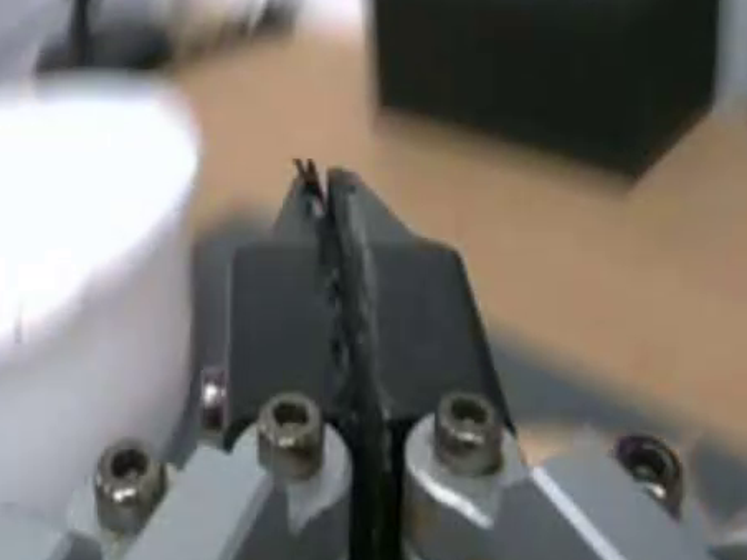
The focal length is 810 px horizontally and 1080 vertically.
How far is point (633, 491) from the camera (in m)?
0.075
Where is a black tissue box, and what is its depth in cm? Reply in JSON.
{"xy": [584, 61], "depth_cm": 47.7}
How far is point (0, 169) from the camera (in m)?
0.435
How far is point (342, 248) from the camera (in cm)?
12.2
